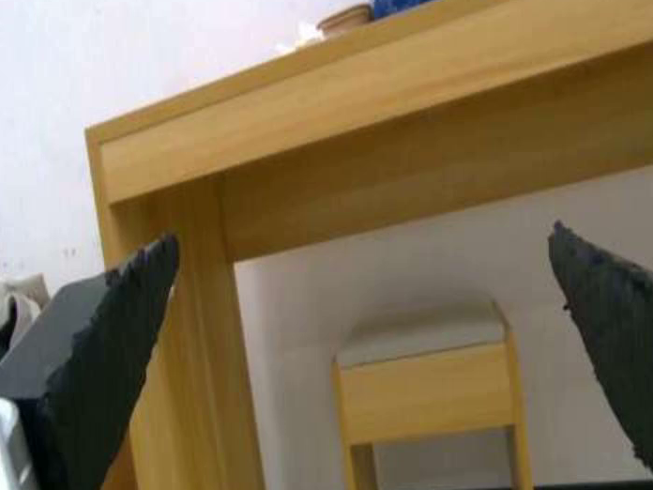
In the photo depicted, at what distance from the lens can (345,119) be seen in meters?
0.656

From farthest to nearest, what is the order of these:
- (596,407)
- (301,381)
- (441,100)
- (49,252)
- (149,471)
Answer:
(49,252) > (301,381) > (596,407) > (149,471) > (441,100)

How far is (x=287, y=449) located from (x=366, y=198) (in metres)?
0.546

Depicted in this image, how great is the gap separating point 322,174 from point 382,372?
38.2 cm

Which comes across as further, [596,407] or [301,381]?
[301,381]

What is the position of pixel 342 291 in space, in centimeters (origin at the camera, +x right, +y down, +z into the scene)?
(4.1, 8.6, 113.8)

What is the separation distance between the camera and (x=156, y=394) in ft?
2.642

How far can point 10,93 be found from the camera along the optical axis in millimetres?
1426

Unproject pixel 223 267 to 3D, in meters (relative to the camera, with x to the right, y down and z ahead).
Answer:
(-0.243, 0.039, 1.081)

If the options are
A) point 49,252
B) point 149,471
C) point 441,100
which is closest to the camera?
point 441,100

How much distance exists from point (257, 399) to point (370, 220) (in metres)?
0.491

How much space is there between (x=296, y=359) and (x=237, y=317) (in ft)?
0.582

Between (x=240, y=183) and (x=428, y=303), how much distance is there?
1.631ft

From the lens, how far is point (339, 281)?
114.1 centimetres

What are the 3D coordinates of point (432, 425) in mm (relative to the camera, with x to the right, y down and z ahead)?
(193, 246, 826)

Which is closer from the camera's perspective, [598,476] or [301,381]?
[598,476]

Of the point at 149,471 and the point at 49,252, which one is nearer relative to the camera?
the point at 149,471

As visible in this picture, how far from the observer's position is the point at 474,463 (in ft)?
3.441

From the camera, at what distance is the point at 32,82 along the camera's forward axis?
4.581ft

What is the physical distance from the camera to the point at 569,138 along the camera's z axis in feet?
2.951

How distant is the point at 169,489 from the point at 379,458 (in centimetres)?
51.7

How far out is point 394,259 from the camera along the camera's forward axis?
1094 mm

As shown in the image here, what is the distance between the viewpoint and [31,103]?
1.403m
